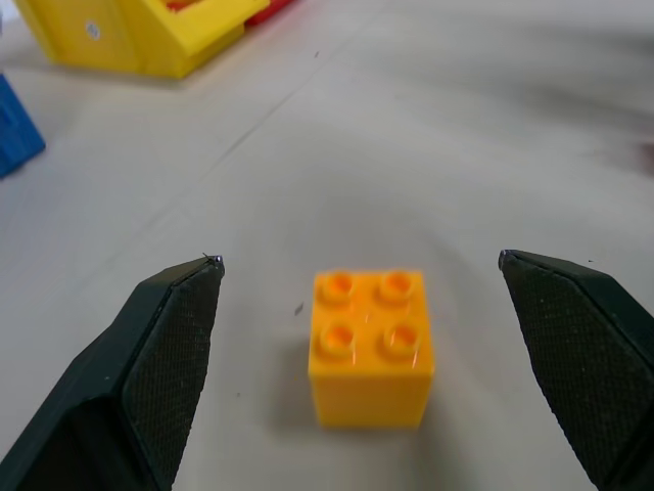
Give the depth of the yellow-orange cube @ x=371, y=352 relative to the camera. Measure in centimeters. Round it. 10 centimeters or so.
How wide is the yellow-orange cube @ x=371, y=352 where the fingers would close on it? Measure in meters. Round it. Probably around 0.03 meters.
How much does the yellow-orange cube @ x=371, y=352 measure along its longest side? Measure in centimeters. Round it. I'd say 5 centimeters.
